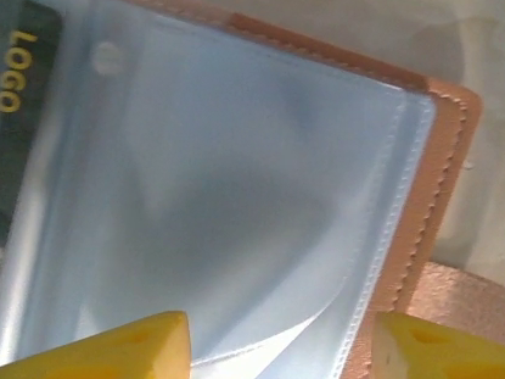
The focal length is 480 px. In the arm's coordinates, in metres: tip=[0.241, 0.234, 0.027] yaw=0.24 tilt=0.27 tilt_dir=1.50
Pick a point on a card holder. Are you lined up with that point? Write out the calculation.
Card holder: pixel (256, 174)
Where the gripper would land: (278, 305)
Gap right in the picture ≈ -0.004 m
Gap up in the picture ≈ 0.030 m
Picture right, in the arm's axes = (cos(yaw), sin(yaw)) = (cos(0.24), sin(0.24)) = (0.971, 0.238)
Picture up, in the arm's axes = (-sin(yaw), cos(yaw)) = (-0.238, 0.971)
Move = gap right × picture right + gap up × picture up = -0.004 × (0.971, 0.238) + 0.030 × (-0.238, 0.971) = (-0.011, 0.028) m
Target = tip + move = (0.241, 0.234) + (-0.011, 0.028) = (0.230, 0.262) m
Distance to move = √((-0.011)² + 0.028²) = 0.030 m
Lined up (within 0.02 m)? 0.030 ≥ 0.02, so no
